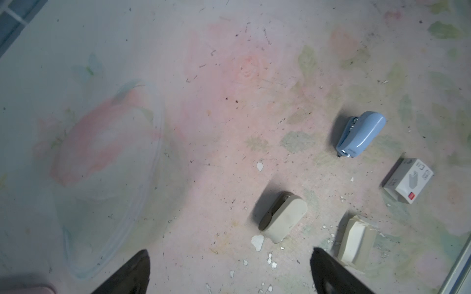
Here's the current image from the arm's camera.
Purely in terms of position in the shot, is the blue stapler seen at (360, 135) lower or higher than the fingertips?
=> Higher.
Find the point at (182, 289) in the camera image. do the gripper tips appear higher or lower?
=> Higher.
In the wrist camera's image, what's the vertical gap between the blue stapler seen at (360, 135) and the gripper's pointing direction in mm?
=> 19 millimeters up.
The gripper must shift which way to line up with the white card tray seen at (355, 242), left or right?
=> Right.
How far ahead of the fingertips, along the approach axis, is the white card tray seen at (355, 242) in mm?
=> 98 millimeters.
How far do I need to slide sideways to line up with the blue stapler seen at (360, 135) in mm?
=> 173 millimeters right.
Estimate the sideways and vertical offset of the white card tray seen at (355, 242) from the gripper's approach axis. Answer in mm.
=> 182 millimeters right, then 115 millimeters down.
